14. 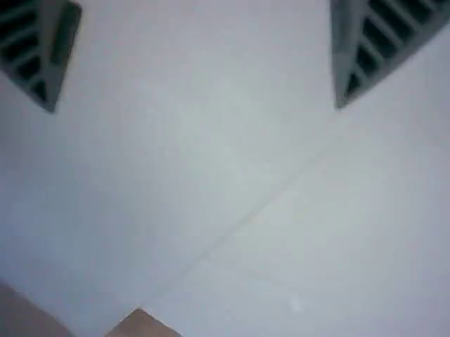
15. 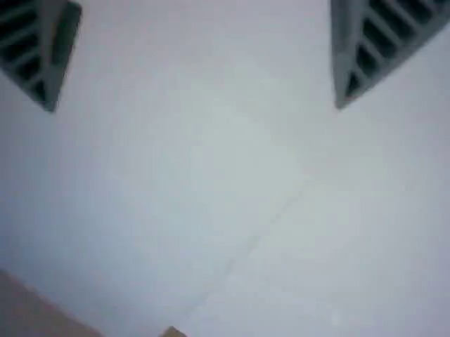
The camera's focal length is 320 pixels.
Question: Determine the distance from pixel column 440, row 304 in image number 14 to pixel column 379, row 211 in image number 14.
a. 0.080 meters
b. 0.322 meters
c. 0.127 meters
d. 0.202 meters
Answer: a. 0.080 meters

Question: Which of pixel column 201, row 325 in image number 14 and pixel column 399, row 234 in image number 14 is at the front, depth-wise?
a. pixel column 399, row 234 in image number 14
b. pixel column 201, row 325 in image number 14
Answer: b. pixel column 201, row 325 in image number 14

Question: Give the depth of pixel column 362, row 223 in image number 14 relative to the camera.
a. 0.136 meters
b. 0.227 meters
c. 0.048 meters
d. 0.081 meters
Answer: b. 0.227 meters

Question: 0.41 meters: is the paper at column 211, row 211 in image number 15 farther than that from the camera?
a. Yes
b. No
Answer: b. No

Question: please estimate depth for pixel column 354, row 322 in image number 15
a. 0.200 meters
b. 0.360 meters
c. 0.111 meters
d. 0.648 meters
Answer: a. 0.200 meters

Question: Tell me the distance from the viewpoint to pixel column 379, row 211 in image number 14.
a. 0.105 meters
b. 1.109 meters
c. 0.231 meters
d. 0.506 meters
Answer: c. 0.231 meters

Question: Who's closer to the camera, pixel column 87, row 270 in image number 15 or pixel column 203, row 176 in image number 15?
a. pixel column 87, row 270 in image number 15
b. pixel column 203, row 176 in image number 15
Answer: a. pixel column 87, row 270 in image number 15

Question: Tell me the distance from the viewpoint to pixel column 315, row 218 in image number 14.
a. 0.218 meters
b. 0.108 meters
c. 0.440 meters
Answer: a. 0.218 meters

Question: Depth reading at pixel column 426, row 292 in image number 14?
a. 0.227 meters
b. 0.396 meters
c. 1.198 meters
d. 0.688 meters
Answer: a. 0.227 meters

